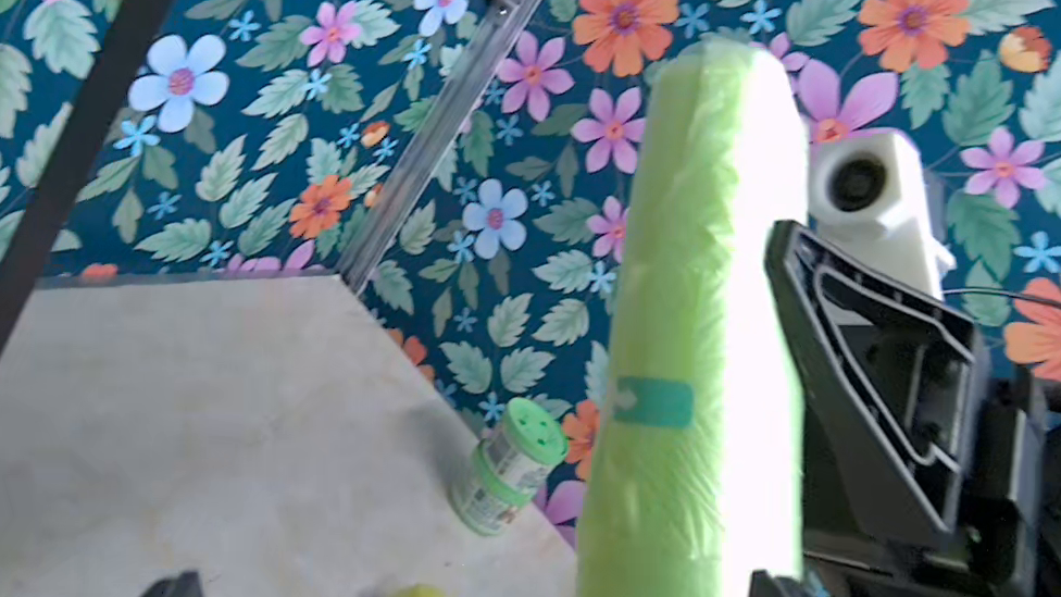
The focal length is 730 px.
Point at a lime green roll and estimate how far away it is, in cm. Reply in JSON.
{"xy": [691, 518], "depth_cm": 14.4}
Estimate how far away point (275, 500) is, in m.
0.567
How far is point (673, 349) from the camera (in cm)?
15.6
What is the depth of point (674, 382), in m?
0.154
